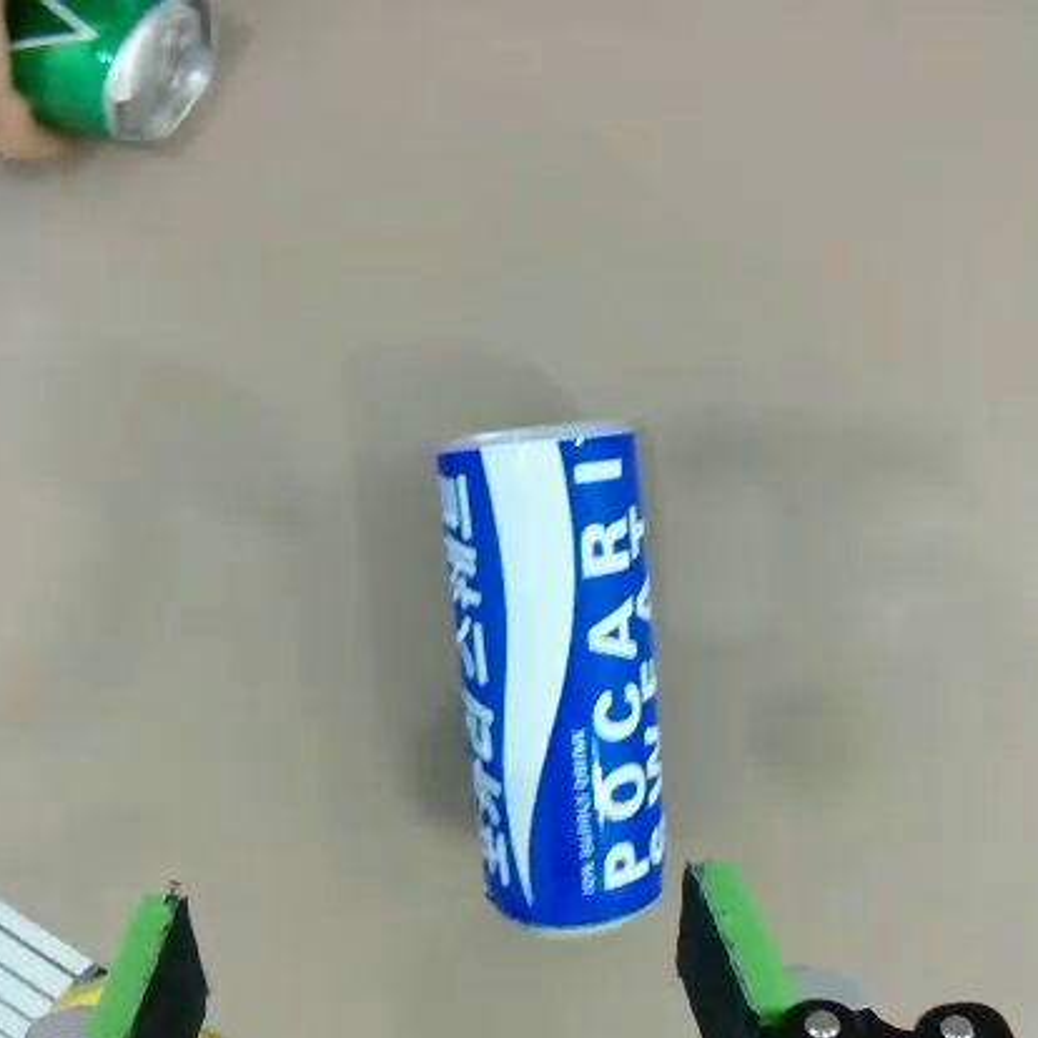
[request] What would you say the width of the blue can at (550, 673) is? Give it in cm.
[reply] 5.0
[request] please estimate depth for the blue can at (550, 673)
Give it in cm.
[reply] 21.7
